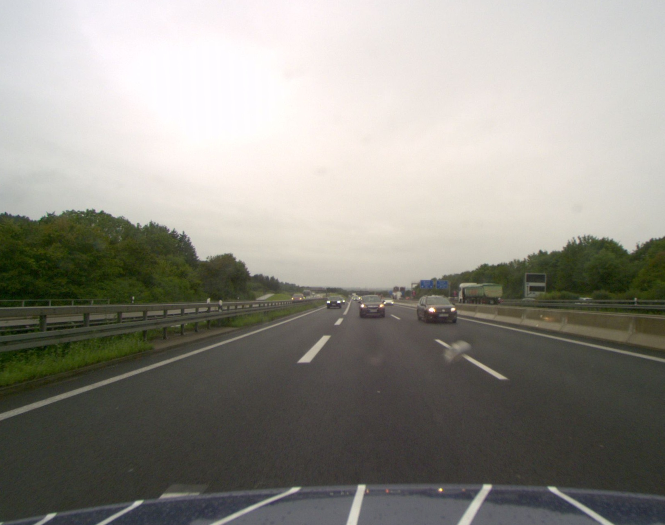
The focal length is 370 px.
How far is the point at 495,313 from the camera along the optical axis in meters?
20.3

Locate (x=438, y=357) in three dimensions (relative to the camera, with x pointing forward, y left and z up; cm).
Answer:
(946, -284, -252)

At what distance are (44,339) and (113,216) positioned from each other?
79.3 meters

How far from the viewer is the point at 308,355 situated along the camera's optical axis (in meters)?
10.5

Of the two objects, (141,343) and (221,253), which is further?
(221,253)

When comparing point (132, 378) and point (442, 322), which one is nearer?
point (132, 378)

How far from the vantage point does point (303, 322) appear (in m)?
24.2

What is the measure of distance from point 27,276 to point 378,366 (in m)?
35.6

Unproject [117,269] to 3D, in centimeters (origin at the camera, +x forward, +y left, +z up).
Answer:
(4197, 2274, -92)

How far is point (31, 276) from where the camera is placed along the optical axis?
32775 millimetres

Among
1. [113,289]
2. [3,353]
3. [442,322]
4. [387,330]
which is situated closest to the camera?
[3,353]

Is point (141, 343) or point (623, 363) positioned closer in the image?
point (623, 363)

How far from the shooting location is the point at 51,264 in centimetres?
3501

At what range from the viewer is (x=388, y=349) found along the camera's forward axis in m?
11.0

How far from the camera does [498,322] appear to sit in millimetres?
19166

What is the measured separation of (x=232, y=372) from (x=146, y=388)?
5.71ft

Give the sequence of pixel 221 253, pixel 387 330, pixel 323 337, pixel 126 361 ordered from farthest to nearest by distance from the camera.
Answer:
pixel 221 253, pixel 387 330, pixel 323 337, pixel 126 361

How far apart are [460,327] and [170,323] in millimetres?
12692

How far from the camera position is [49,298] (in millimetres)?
35264

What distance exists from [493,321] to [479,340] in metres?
8.58

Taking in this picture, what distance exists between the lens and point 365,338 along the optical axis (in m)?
14.0

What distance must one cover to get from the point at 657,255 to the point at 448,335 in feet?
216

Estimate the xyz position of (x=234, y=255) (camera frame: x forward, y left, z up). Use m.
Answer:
(77.37, 19.23, 1.09)
